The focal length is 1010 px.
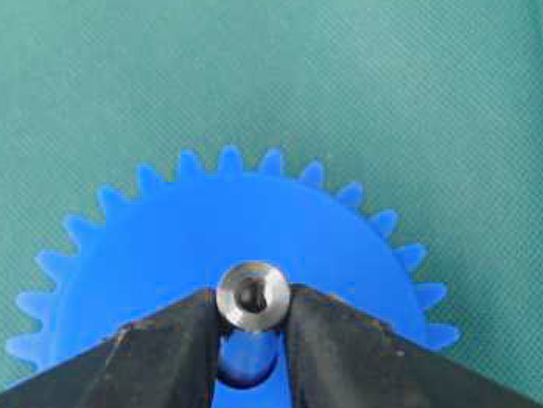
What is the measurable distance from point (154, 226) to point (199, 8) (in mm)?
72

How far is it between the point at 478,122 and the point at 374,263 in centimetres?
6.4

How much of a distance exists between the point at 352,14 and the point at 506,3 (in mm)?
39

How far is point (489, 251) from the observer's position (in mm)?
239

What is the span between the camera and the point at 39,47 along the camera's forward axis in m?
0.242

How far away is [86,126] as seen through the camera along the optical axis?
238 mm

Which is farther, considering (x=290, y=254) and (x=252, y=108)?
(x=252, y=108)

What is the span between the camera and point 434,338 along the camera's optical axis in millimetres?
201

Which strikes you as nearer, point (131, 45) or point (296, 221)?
point (296, 221)

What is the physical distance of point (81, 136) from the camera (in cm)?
23.7

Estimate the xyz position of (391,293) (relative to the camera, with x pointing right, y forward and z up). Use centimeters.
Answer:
(2.4, 19.9, -1.8)

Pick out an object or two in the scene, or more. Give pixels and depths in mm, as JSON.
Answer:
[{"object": "shaft", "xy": [257, 296], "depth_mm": 163}]

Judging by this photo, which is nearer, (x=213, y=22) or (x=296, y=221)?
(x=296, y=221)

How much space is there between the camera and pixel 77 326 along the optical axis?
0.624 ft

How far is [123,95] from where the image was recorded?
241mm

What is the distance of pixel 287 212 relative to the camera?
0.661 feet

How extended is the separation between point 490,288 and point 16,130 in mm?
117

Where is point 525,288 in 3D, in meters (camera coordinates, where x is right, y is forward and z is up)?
(0.059, 0.237, -0.020)
